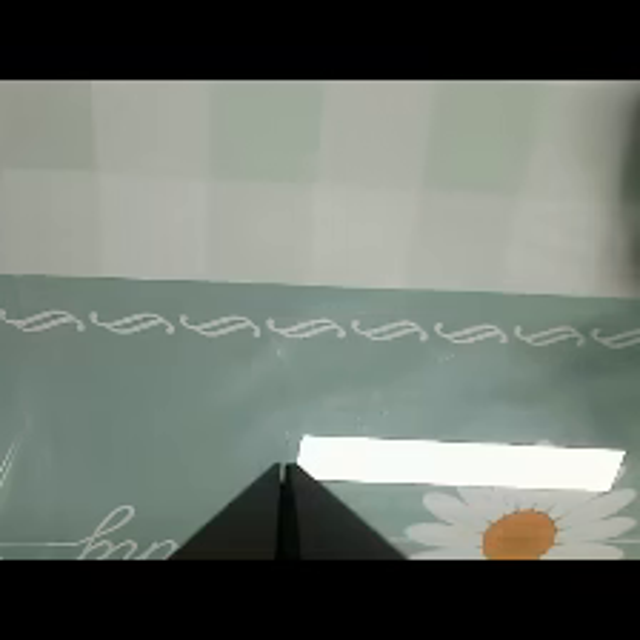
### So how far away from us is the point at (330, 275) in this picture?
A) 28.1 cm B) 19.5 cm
A)

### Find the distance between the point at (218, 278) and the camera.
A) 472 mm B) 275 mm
B)

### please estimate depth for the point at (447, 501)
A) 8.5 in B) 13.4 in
B)

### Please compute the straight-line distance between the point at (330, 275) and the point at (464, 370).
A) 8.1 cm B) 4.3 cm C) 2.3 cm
A)

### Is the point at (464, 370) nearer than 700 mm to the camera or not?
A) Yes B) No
A)

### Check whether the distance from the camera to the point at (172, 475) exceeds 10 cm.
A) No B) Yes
B)

